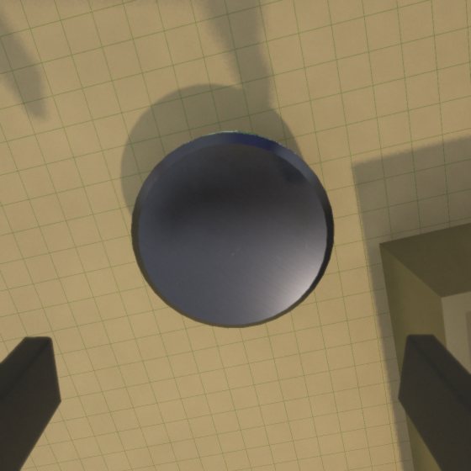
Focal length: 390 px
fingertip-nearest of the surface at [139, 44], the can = The can
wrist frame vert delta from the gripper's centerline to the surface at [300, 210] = Up: 0.024 m
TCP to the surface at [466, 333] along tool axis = 0.039 m
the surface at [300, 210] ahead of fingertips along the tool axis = 0.068 m
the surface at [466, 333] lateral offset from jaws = Right: 0.084 m
